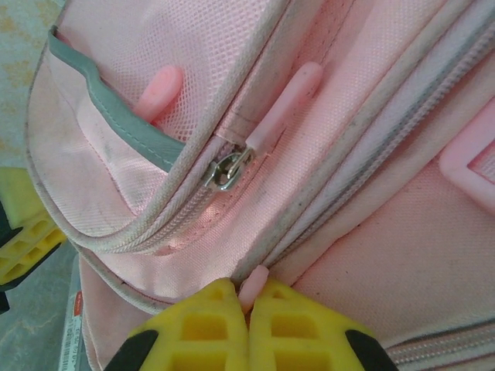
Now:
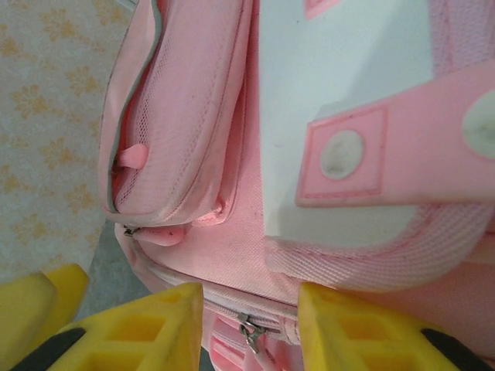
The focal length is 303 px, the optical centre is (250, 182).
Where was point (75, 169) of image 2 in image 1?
[7, 158]
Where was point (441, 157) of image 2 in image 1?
out of view
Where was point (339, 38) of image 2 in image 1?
out of view
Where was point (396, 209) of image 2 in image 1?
out of view
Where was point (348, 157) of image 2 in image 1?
out of view
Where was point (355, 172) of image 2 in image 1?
out of view
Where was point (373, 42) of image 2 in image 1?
out of view
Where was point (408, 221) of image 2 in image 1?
out of view
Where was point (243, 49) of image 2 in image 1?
out of view
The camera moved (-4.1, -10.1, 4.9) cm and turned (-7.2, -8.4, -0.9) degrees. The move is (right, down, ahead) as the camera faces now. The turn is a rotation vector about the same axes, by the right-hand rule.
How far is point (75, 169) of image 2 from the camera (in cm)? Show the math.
Same point in image 1: (7, 158)
Lens distortion: small
Corrected for the turn = (7, 158) rotated by (7.2, 8.4, 0.9) degrees = (70, 120)
Parallax in y = 120 - 169 = -49 px
Pixels from centre = 120 - 182 = -62 px
Depth = (focal length × move down - pixels from centre × move ahead) / parallax = (303 × (-10.1) - (-62) × 4.9) / (-49) = (-3060.3 - (-303.8)) / (-49) = -2756.5 / (-49) = 56.3 cm
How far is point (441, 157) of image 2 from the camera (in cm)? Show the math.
Same point in image 1: out of view, so can't triangulate
Estimated depth ≈ 5.9 cm
